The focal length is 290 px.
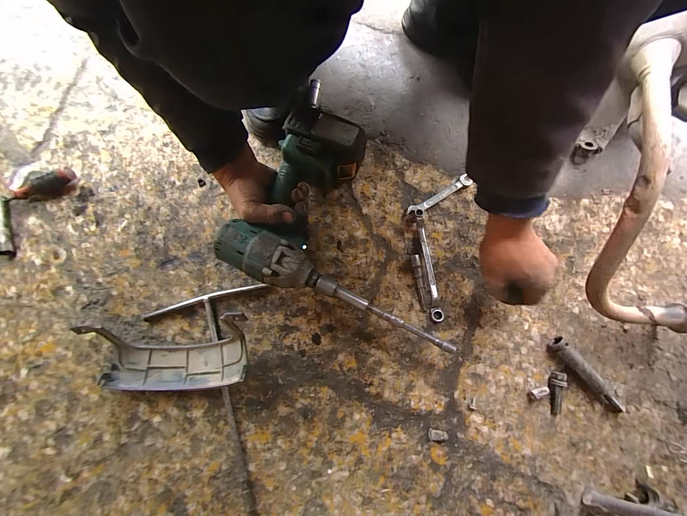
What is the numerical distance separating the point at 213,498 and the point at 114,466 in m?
0.142

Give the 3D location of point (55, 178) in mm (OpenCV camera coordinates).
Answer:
(-467, -128, 474)

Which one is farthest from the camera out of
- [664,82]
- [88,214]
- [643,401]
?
[88,214]

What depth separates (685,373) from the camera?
40.3 cm

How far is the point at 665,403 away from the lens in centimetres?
39.5

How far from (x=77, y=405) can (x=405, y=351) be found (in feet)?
1.527

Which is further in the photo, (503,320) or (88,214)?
(88,214)

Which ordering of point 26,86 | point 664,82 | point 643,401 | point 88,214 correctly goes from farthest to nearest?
point 26,86
point 88,214
point 643,401
point 664,82

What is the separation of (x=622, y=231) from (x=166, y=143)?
65.4cm

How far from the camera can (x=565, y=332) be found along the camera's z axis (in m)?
0.415

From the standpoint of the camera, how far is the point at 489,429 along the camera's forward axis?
394 mm

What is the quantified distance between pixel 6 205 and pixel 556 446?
0.896 metres

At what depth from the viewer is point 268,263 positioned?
0.338 metres

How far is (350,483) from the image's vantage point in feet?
1.256

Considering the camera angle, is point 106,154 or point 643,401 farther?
point 106,154

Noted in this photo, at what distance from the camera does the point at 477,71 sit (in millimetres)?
268

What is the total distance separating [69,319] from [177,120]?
13.59 inches

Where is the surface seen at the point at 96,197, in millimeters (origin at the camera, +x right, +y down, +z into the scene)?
(-404, -99, 478)

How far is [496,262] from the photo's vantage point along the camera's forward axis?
0.330 meters

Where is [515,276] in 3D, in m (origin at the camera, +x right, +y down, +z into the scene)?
(0.197, 0.021, 0.334)

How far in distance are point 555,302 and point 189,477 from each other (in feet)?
1.842

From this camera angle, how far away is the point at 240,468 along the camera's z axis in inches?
15.22
